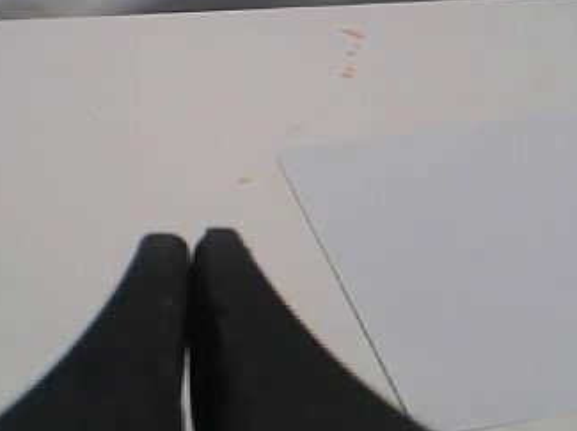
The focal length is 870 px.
Centering the tool tip on the paper @ (542, 243) calls for a sideways translation of 7 inches to the right.
Ignoring sideways offset, the paper @ (542, 243) is ahead of the fingertips along the approach axis by 11 inches.
